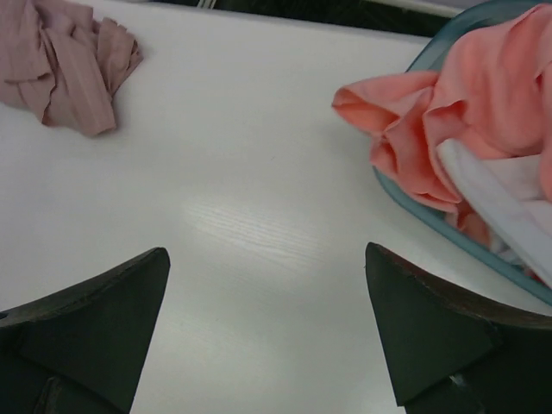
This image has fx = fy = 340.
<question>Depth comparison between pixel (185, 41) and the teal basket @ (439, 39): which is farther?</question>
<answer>Pixel (185, 41).</answer>
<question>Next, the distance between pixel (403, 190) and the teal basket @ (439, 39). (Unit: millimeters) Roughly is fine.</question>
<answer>About 157 millimetres.</answer>
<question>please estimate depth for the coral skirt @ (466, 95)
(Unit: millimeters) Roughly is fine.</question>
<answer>About 314 millimetres.</answer>
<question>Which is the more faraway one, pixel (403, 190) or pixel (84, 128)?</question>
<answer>Pixel (84, 128).</answer>
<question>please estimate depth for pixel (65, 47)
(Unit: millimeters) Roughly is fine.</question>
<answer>About 489 millimetres.</answer>
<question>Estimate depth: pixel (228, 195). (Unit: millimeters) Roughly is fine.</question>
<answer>About 456 millimetres.</answer>
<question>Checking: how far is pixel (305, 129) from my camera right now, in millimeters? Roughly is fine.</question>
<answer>About 446 millimetres.</answer>
